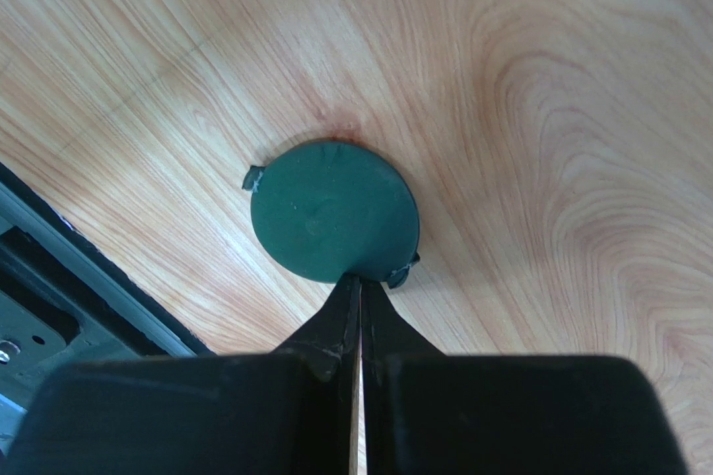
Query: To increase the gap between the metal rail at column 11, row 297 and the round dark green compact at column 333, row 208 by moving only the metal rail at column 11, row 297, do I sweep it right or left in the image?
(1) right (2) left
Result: (2) left
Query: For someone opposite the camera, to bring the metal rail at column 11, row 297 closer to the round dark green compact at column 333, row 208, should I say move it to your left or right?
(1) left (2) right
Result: (1) left
